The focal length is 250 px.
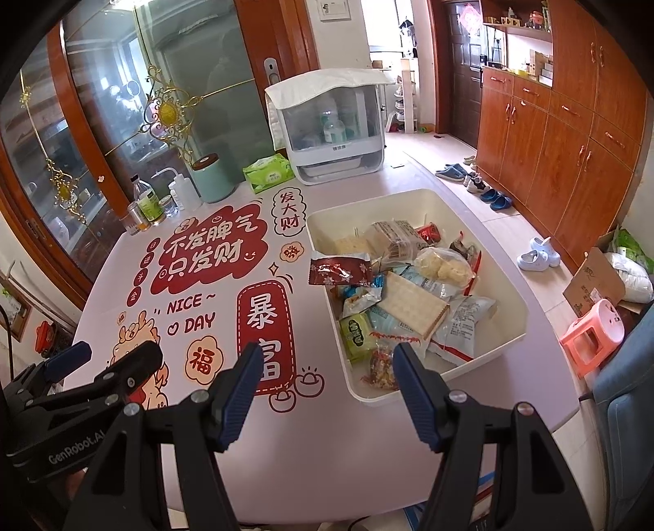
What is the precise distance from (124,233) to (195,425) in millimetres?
1019

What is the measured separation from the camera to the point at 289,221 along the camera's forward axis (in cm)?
53.5

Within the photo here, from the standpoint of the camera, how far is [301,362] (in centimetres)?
33.2

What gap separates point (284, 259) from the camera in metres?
0.463

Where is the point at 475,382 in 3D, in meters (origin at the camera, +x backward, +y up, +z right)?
(-0.268, -0.132, 0.193)

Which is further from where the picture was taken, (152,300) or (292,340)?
(152,300)

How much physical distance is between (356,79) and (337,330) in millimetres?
528

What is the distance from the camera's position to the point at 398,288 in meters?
0.320

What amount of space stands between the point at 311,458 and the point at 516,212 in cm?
198.9

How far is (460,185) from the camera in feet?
5.615

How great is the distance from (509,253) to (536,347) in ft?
4.139

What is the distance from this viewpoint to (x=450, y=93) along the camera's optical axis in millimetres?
2048

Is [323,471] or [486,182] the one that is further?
[486,182]

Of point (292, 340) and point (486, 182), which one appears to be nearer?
point (292, 340)

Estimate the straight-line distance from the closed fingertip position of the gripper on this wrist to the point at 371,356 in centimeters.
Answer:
19.6

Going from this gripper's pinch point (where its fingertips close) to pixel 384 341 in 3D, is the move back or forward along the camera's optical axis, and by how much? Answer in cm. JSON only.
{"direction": "forward", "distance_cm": 15.4}

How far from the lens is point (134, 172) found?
1.973 ft

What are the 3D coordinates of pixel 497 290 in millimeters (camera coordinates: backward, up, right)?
(-281, -12, 229)

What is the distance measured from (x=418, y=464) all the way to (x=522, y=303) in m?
0.229

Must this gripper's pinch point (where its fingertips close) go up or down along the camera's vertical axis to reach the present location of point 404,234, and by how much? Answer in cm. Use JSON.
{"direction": "up", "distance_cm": 10.9}

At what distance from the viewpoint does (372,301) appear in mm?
314

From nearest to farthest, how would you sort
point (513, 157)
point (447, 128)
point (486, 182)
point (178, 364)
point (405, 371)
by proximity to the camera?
point (405, 371), point (178, 364), point (513, 157), point (486, 182), point (447, 128)

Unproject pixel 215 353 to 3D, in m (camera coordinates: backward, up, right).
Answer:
(-0.358, -0.114, -0.179)

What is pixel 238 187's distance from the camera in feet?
2.300

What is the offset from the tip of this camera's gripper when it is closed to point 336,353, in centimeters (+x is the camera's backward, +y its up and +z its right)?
(-20.2, -6.2, 1.0)

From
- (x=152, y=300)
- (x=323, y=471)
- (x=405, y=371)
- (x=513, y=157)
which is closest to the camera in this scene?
(x=405, y=371)

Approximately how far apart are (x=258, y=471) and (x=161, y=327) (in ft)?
1.076
